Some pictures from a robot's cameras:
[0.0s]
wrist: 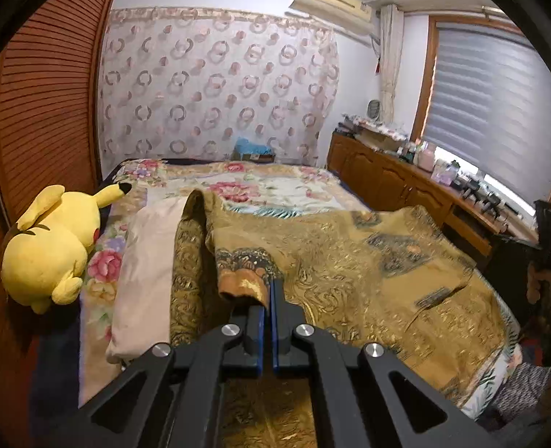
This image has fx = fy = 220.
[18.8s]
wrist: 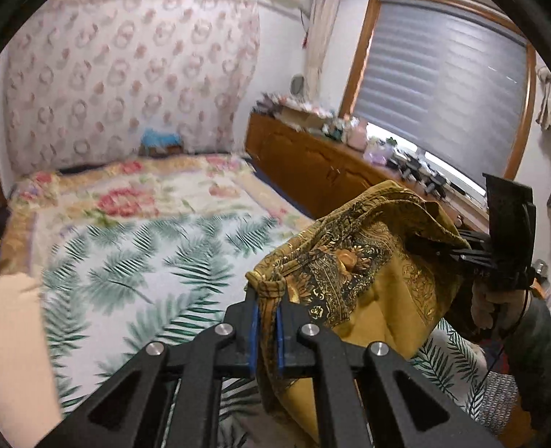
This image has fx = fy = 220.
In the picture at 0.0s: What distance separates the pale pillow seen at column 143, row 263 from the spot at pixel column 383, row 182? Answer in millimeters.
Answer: Somewhere around 1814 mm.
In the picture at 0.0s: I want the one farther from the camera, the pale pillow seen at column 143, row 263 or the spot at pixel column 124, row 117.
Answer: The spot at pixel column 124, row 117 is the farther one.
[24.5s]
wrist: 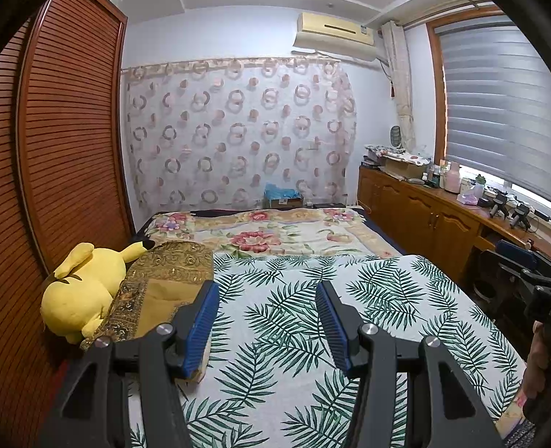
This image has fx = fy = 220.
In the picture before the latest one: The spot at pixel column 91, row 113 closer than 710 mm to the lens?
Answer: No
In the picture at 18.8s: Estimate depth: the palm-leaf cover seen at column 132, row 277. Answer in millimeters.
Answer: Somewhere near 237 mm.
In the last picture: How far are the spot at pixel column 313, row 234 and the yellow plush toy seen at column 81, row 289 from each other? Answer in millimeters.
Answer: I get 1122 mm.
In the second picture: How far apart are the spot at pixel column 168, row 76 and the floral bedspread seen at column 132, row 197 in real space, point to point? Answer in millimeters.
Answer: Straight line: 1205 mm.
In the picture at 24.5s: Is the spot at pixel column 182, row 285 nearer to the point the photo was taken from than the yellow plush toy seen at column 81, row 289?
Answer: Yes
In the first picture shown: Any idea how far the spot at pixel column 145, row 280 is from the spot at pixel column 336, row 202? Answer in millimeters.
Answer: 1109 mm or so.
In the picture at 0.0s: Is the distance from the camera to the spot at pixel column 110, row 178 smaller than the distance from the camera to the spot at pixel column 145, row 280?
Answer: No
